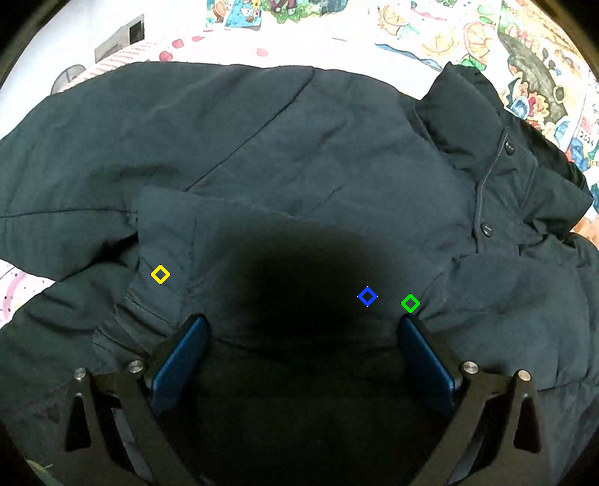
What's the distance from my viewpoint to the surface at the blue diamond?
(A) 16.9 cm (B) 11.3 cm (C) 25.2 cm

B

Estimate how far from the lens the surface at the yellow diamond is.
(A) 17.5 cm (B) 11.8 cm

B

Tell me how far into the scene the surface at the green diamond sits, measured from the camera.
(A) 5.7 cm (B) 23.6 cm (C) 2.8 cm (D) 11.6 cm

D

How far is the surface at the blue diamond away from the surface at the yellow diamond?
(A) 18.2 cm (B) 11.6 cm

B

